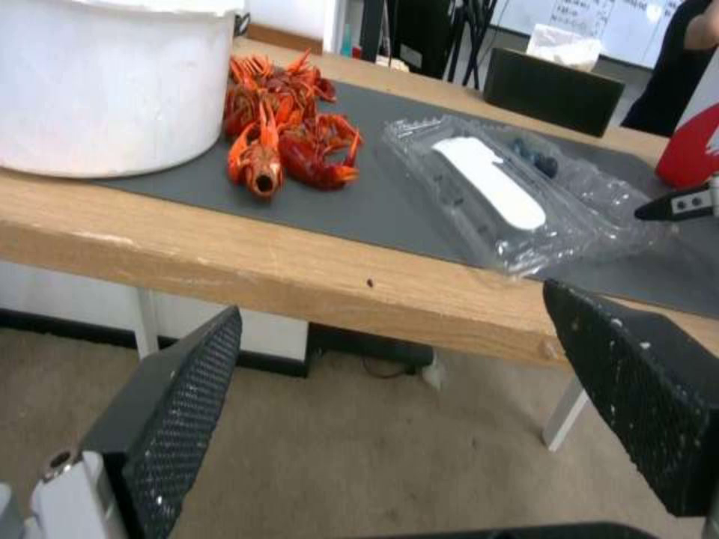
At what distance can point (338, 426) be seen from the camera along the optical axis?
1085mm

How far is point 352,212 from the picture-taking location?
0.284m

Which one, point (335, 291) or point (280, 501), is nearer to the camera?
point (335, 291)

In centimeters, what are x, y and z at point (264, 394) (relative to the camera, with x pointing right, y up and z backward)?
(-29.3, -28.1, -110.9)

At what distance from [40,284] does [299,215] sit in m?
1.220

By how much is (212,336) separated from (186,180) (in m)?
0.207

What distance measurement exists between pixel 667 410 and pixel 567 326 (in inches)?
1.50

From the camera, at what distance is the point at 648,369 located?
0.249ft

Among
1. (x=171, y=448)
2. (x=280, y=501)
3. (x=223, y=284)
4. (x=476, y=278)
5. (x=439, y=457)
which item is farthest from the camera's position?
(x=439, y=457)

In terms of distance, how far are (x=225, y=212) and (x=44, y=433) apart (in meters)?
1.038

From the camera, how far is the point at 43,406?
37.89 inches

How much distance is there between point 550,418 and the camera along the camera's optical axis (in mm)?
1270

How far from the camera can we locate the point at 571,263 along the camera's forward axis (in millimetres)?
294

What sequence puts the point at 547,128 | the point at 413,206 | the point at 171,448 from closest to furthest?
1. the point at 171,448
2. the point at 413,206
3. the point at 547,128

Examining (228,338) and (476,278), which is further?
(476,278)

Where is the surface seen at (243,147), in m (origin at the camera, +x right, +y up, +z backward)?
(-0.093, 0.075, -0.291)

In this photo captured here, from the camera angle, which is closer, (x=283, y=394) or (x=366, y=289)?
(x=366, y=289)

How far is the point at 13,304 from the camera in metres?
1.103

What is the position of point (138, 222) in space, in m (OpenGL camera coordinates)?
(-0.139, 0.023, -0.226)

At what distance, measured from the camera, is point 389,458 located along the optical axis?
3.431ft

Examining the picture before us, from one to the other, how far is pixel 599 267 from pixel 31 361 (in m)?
1.389

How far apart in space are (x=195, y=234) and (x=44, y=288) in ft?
3.932

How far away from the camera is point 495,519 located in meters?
0.984
